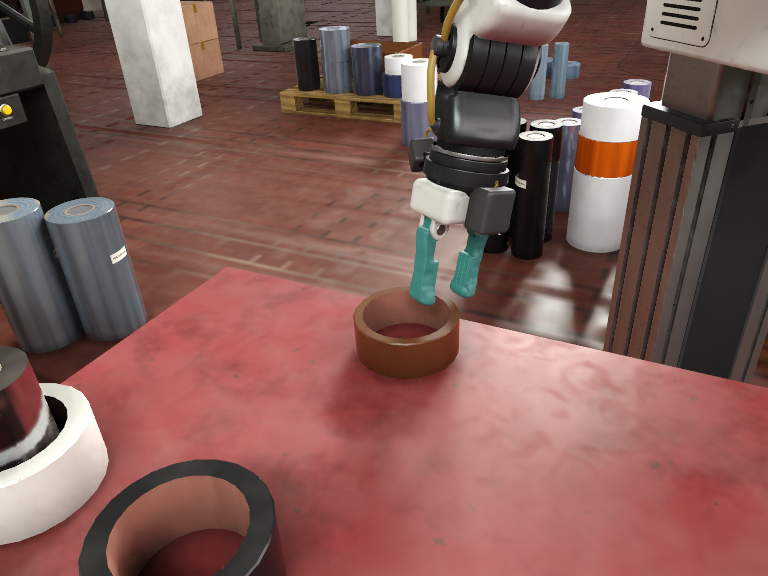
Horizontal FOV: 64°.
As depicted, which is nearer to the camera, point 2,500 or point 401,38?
point 2,500

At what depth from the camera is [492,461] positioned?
0.43 meters

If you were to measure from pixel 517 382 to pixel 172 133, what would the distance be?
3.98m

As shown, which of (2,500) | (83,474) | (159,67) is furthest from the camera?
(159,67)

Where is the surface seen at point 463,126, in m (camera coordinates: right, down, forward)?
(0.060, -0.122, 0.464)

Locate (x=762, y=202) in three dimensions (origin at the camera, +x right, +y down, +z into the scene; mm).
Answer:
(501, -113, 816)

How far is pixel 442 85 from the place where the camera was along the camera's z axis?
1.619ft

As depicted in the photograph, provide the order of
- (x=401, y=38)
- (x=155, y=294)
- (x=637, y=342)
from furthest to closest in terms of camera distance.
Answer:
1. (x=401, y=38)
2. (x=155, y=294)
3. (x=637, y=342)

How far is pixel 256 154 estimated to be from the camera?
3.57 m

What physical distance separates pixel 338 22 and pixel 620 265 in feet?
26.60

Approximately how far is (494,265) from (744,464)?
1909mm

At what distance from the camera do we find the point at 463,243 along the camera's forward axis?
2.48m

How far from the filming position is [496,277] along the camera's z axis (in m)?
2.23

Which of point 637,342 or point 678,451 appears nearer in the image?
point 678,451

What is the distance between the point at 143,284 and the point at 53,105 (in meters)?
0.77

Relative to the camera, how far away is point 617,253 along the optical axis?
7.685 ft

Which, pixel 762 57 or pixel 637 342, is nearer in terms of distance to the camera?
pixel 762 57

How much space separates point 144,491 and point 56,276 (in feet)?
5.85

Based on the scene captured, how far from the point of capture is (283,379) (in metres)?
0.52

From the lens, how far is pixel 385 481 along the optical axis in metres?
0.42

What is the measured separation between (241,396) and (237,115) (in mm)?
4158

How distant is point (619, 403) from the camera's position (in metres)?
0.47

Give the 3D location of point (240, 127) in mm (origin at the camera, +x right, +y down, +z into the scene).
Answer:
(-950, -1062, 4076)
